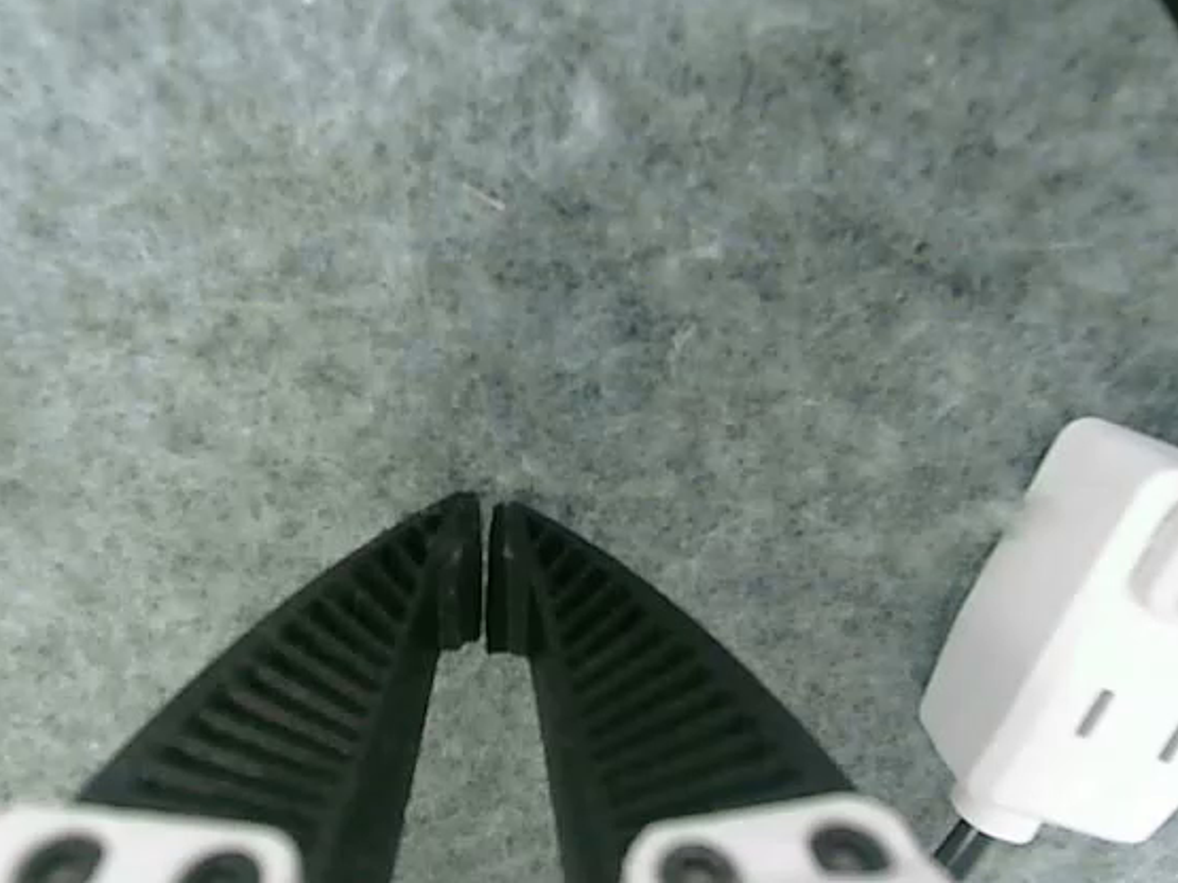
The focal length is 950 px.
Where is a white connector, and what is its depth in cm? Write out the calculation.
Location: (1070, 707)
Edges: (1069, 427), (1069, 826)
Size in pixels = 826 - 427 = 399 px
Actual size ≈ 5.1 cm
Distance from the camera = focal length · actual size / size in pixels = 950 · 5.1 / 399 = 12.1 cm
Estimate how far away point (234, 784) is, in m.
0.08
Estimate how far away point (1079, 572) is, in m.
0.12
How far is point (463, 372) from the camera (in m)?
0.12
